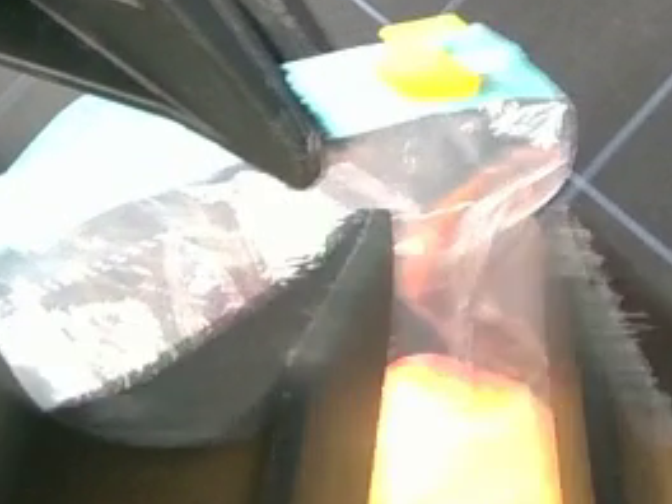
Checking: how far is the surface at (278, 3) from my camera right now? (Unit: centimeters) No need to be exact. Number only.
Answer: 15
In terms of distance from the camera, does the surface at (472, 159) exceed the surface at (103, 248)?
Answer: no
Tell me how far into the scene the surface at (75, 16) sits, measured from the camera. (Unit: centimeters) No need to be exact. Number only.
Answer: 18
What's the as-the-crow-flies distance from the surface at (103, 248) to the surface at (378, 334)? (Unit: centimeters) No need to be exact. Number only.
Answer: 7
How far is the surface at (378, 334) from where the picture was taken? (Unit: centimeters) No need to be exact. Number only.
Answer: 13
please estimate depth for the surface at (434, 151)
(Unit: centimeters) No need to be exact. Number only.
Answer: 14
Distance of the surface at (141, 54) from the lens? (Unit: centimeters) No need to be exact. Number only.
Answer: 17
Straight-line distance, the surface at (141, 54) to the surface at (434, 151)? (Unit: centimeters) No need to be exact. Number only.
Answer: 5
